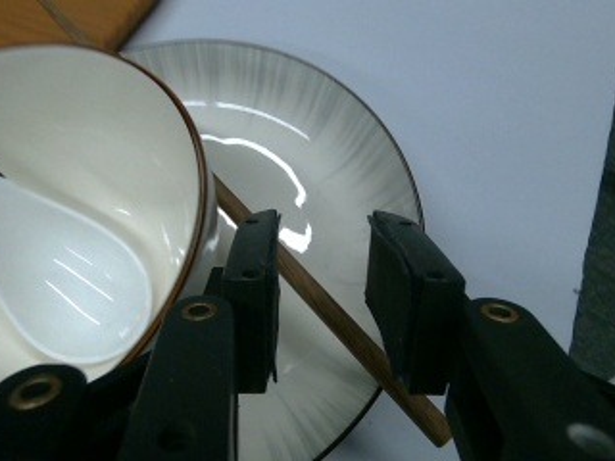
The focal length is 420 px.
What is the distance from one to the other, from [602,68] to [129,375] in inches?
9.87

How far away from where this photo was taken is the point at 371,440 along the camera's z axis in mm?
146

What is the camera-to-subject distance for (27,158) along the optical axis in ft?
0.446

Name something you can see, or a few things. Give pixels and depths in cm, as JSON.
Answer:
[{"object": "plate", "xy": [314, 125], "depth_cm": 17.5}, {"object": "bowl", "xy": [73, 125], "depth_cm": 13.7}]

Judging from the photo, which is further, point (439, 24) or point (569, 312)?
point (439, 24)

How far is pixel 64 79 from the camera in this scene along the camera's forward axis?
12.6 centimetres

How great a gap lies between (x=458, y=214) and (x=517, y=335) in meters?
0.123

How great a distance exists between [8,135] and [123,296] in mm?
64

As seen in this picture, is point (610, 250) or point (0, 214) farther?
point (610, 250)

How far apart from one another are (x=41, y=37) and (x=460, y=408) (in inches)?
10.39

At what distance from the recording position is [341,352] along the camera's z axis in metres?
0.141

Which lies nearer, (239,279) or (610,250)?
(239,279)

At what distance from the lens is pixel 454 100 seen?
0.205 m

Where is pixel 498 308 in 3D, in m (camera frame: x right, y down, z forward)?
(0.033, 0.013, 0.073)

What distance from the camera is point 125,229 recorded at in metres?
0.156

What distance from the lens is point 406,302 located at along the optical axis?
79 millimetres

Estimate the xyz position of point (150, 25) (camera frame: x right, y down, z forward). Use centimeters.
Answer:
(-8.7, -11.3, 22.5)

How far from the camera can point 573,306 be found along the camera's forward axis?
16.6 cm
